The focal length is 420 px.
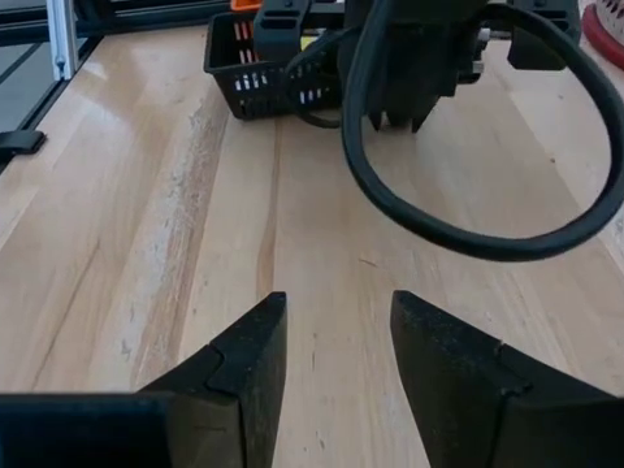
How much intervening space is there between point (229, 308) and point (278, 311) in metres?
0.150

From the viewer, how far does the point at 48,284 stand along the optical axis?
0.256 meters

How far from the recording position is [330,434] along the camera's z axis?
0.185 metres

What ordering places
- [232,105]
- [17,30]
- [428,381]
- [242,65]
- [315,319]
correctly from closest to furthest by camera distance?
[428,381], [315,319], [242,65], [232,105], [17,30]

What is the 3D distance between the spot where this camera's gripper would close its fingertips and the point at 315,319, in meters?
0.119

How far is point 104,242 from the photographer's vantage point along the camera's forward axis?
0.278 m

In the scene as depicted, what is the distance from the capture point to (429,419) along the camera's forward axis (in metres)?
0.083

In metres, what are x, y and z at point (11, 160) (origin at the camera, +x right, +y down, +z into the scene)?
(-0.262, -0.064, 0.356)

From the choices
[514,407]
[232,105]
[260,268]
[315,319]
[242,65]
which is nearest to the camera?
[514,407]

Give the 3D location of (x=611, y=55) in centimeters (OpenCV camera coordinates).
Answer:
(25.8, -15.4, 37.2)

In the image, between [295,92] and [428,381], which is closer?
[428,381]

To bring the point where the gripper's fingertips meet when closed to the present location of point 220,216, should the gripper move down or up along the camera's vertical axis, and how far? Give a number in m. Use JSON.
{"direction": "up", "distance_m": 0.031}

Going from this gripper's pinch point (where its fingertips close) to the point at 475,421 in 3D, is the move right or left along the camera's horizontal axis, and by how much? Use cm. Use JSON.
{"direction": "right", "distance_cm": 1.9}

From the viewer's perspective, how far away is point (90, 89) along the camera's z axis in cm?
43.4

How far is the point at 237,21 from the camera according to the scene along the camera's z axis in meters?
0.385

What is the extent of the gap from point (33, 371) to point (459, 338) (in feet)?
0.749

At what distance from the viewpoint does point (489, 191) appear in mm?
280

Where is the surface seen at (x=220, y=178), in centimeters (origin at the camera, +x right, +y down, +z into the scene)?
(-6.9, -4.1, 31.3)

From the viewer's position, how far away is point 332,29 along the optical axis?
267 mm

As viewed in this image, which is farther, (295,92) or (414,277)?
(295,92)

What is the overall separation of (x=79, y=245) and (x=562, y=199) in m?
0.315

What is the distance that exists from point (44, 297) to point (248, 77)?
20.4cm

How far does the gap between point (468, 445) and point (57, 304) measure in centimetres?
25.0

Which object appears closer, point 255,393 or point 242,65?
point 255,393

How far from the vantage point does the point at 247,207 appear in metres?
0.290

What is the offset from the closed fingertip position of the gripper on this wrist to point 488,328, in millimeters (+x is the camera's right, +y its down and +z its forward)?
(82, 28, 105)

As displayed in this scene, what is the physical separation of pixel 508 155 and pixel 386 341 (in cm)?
17.5
